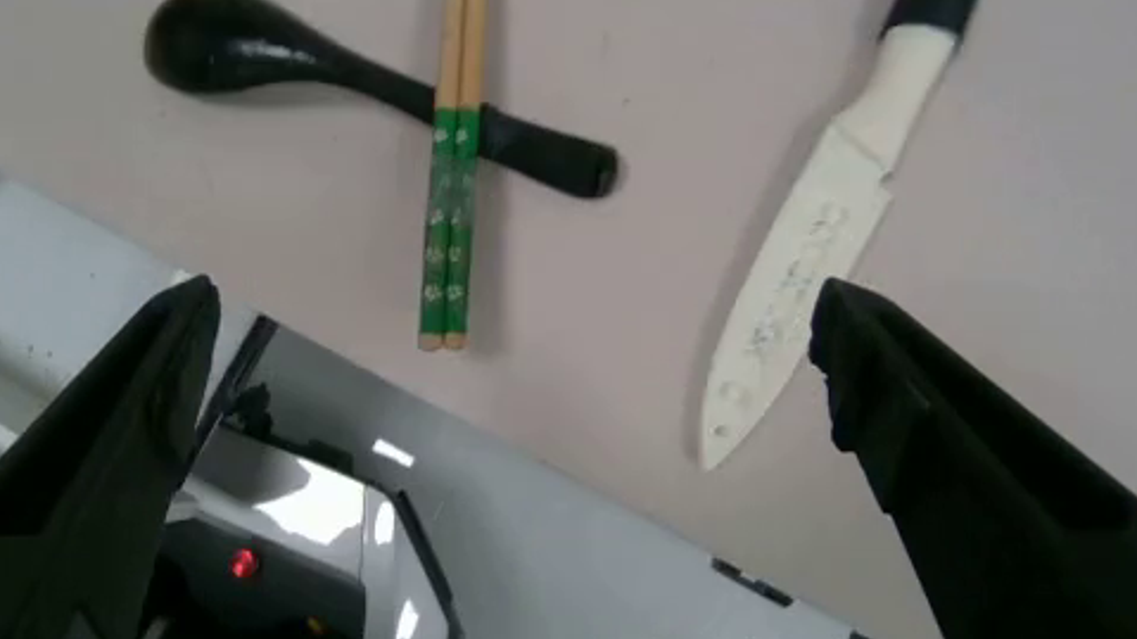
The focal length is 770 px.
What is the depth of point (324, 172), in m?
0.260
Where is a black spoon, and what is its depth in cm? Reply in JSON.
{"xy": [224, 46], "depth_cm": 24.5}
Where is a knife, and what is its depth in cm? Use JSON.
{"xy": [836, 203], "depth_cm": 23.7}
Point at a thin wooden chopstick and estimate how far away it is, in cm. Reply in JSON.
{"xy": [452, 43], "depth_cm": 24.5}
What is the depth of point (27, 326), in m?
0.697
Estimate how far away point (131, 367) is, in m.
0.102
